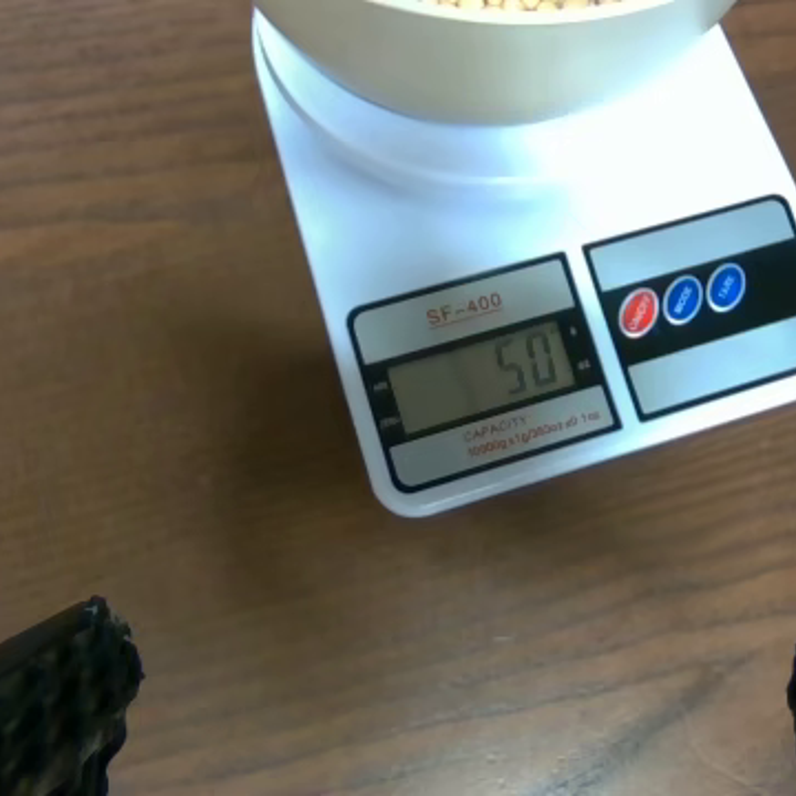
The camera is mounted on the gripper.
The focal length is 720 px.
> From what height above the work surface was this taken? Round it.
22 centimetres
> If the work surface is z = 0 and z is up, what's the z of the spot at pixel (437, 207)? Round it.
2 centimetres
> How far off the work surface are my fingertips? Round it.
12 centimetres
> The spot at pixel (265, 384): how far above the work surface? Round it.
0 centimetres
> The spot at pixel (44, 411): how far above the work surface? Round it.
0 centimetres
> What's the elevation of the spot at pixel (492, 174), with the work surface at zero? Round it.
3 centimetres
